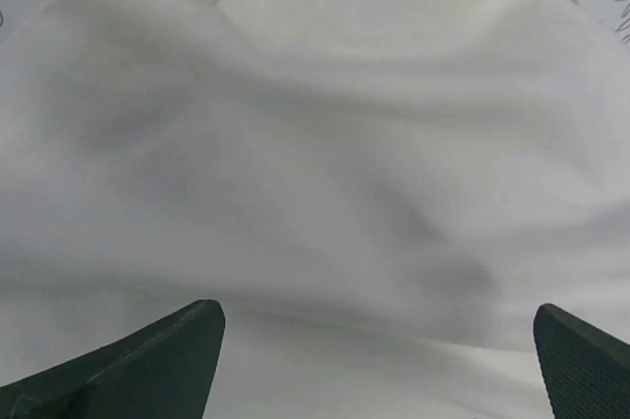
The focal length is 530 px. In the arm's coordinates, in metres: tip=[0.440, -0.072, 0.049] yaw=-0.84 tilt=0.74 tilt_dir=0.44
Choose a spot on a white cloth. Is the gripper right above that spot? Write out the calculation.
White cloth: at (397, 148)
Where the gripper would land: (353, 290)
Offset right in the picture ≈ 0.014 m
Offset up in the picture ≈ 0.047 m
Picture right, in the arm's axes = (cos(yaw), sin(yaw)) = (cos(-0.84), sin(-0.84)) = (0.667, -0.745)
Picture up, in the arm's axes = (-sin(yaw), cos(yaw)) = (0.745, 0.667)
Move = offset right × picture right + offset up × picture up = 0.014 × (0.667, -0.745) + 0.047 × (0.745, 0.667) = (0.044, 0.021) m
Goal = tip + move = (0.440, -0.072) + (0.044, 0.021) = (0.484, -0.051) m
Length of the move = √(0.044² + 0.021²) = 0.049 m
Lined up (within 0.02 m)? 0.049 ≥ 0.02, so no
